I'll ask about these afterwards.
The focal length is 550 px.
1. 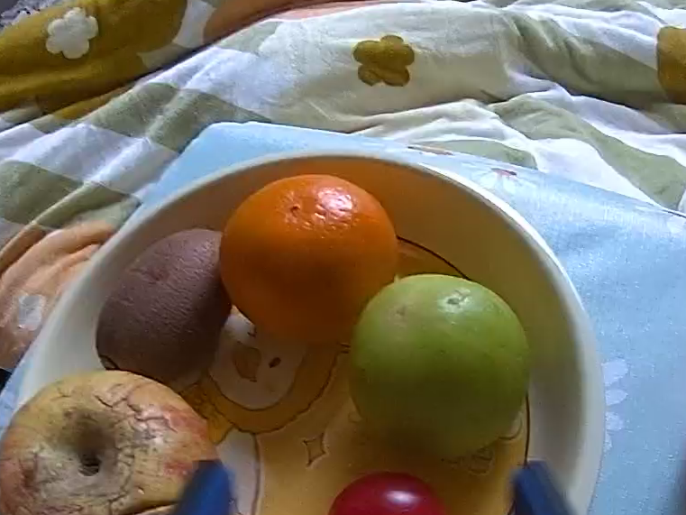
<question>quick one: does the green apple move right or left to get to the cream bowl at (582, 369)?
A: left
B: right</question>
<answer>B</answer>
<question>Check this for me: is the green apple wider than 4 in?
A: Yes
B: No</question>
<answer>B</answer>
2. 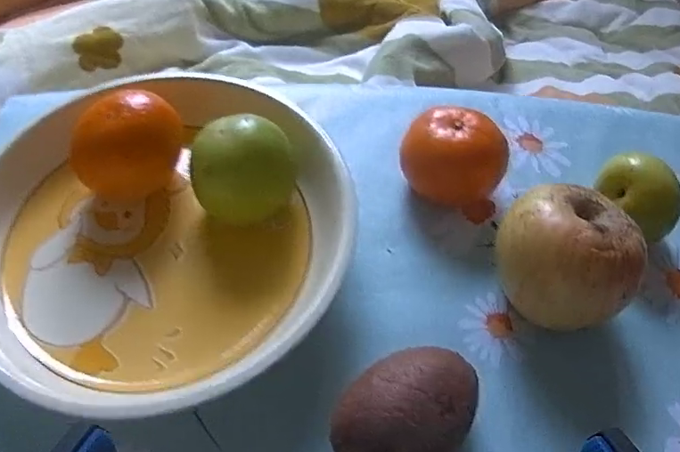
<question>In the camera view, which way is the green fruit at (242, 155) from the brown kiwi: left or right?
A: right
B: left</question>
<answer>B</answer>
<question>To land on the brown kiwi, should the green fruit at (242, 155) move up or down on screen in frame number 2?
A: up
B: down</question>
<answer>B</answer>
